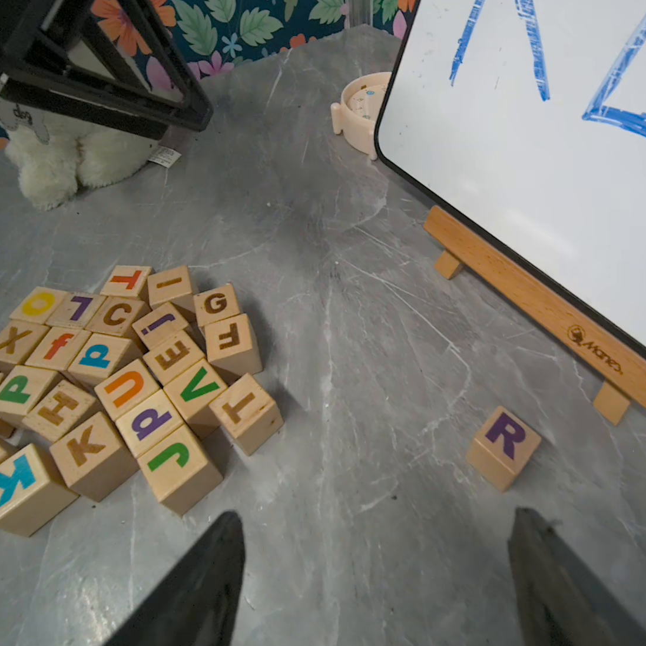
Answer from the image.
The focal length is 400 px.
[INFO] the wooden stand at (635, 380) approach depth from the gripper tips: 121 millimetres.
[INFO] sideways alignment to the wooden stand: Right: 151 millimetres.
